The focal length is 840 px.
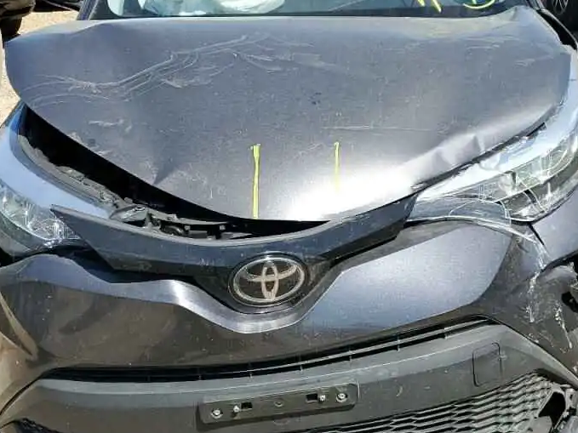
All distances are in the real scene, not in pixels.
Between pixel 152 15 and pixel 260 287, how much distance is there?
1511 millimetres

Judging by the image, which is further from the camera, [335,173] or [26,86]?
[26,86]

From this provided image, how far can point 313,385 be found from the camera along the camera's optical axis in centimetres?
181

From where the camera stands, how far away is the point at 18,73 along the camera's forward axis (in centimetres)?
234

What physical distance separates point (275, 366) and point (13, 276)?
0.64m

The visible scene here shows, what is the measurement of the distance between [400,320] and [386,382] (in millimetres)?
144

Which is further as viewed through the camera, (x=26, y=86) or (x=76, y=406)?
(x=26, y=86)

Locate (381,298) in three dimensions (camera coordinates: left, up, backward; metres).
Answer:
(-0.19, -0.17, -1.77)

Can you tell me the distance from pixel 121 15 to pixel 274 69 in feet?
3.01

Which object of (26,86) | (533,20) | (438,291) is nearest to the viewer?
(438,291)

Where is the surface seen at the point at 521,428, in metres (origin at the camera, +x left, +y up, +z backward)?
(-0.55, -0.50, -2.00)

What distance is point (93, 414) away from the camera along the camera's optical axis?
1895mm

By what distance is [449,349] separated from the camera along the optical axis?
182cm

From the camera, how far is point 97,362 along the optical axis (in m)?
1.87

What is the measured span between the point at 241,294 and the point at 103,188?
470mm

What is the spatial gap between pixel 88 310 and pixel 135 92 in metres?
0.66

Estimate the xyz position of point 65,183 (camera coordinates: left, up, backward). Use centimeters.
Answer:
(54, 8, -202)

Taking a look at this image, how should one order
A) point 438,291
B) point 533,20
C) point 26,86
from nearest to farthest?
1. point 438,291
2. point 26,86
3. point 533,20

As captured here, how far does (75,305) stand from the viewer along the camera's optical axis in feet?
6.08

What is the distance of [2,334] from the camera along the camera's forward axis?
199cm

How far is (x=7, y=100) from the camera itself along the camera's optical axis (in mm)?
6152

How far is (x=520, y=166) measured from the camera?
6.46 ft
